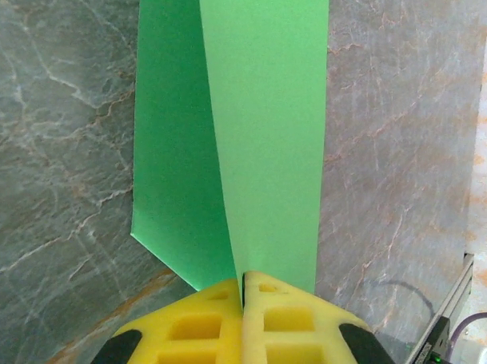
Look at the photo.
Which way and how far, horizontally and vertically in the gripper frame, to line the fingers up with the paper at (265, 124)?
0.6 centimeters to the right; 3.7 centimeters up
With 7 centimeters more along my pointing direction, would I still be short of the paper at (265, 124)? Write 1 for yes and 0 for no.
0
